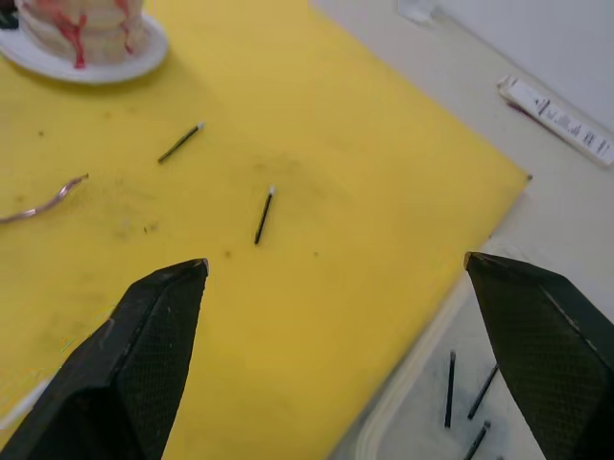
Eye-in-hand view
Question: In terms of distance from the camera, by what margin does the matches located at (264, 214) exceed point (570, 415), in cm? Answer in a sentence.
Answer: I'd say 18.3 centimetres.

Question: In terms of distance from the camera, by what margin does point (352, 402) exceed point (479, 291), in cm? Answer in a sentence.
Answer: I'd say 10.4 centimetres.

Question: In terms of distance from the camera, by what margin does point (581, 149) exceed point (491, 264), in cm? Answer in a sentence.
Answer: I'd say 36.0 centimetres.

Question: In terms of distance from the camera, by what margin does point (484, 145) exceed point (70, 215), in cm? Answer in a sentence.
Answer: I'd say 17.4 centimetres.

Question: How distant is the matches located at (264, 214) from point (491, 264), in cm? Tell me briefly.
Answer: Estimated: 17.4 centimetres.

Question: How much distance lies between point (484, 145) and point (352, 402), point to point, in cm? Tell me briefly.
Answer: About 30.2 centimetres apart.

